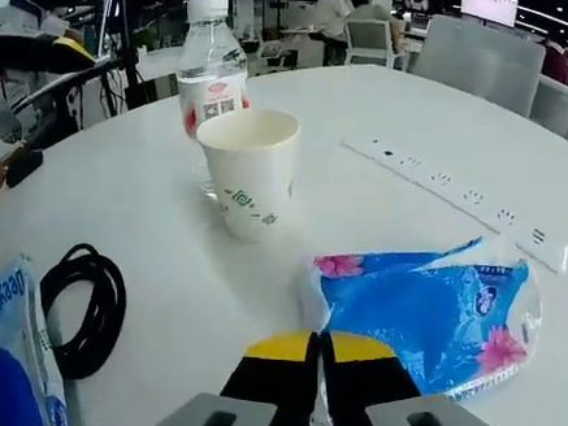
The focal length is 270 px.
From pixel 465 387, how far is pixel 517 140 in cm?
52.0

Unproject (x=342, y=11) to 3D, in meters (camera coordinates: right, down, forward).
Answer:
(0.596, -2.281, 2.442)

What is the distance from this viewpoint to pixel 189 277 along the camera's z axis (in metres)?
0.192

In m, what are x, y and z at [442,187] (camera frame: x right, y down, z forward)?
(0.171, -0.028, 0.263)

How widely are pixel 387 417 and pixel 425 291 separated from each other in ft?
0.363

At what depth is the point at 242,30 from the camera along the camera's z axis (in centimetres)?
430.8

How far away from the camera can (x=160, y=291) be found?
182mm

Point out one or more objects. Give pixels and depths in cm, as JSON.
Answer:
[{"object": "blue tissue pack", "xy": [426, 308], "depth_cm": 13.8}, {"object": "long white power strip", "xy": [458, 204], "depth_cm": 23.9}]

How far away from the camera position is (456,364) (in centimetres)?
11.4

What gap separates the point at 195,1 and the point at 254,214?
175 mm

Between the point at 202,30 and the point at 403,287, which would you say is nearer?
the point at 403,287

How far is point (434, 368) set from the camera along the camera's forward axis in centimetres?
11.4

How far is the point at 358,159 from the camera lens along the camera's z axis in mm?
317

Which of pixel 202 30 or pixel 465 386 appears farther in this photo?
pixel 202 30

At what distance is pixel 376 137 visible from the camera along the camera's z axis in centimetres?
36.2

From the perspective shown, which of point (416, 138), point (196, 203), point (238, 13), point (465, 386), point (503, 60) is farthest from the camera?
point (238, 13)

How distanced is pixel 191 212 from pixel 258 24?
5363mm

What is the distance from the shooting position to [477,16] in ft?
5.407
